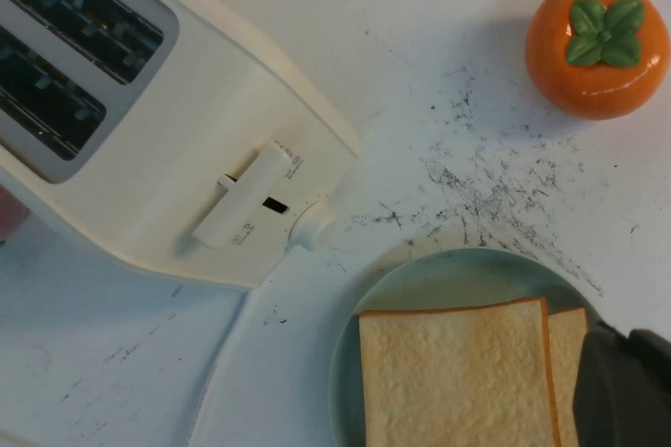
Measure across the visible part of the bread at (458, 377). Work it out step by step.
Physical size ≈ 10.8 cm
Edges: (363, 383), (550, 372)
Apparent size = √((550 - 363)² + (383 - 372)²) = 187 px
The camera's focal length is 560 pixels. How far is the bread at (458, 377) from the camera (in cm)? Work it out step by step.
Distance = focal length × physical size / apparent size = 560 × 10.8 / 187 = 32.3 cm
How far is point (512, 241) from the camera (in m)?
0.393
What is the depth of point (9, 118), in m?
0.234
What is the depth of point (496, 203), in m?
0.399
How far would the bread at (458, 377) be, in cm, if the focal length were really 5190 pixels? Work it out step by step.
Distance = focal length × physical size / apparent size = 5190 × 10.8 / 187 = 299.7 cm
